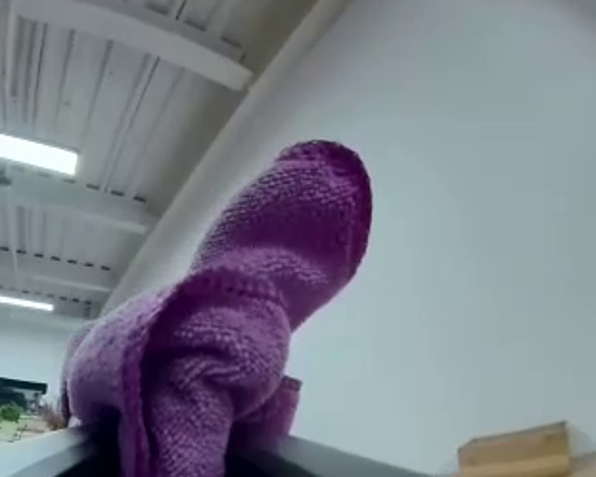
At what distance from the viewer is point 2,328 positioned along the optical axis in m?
2.40

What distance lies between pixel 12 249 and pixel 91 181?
158.7cm

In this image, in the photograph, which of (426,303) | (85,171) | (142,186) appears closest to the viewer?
(426,303)

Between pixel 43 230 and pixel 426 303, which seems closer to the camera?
pixel 426 303

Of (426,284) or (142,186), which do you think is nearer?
(426,284)

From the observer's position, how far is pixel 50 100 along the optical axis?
1.39 meters

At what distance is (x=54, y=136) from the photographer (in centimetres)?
159.7

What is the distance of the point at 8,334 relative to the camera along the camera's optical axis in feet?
7.97

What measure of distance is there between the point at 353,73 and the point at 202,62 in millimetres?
756

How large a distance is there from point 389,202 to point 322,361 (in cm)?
56.3

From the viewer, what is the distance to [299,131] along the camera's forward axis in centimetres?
136.1

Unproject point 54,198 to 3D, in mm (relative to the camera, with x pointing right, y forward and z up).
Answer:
(-1992, 1889, 426)

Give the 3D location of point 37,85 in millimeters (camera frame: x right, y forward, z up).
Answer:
(-1509, 1265, 1082)

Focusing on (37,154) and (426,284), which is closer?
(426,284)

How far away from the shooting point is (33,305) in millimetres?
2726

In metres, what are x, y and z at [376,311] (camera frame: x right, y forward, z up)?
(0.246, 0.926, -0.214)

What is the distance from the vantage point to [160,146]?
2.03 metres

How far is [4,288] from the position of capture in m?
2.54

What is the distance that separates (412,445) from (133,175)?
2468 mm

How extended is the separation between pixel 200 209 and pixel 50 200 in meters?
1.39

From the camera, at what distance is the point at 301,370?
1.05 meters

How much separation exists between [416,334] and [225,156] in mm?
1475

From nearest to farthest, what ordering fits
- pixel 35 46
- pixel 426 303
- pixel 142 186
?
1. pixel 426 303
2. pixel 35 46
3. pixel 142 186
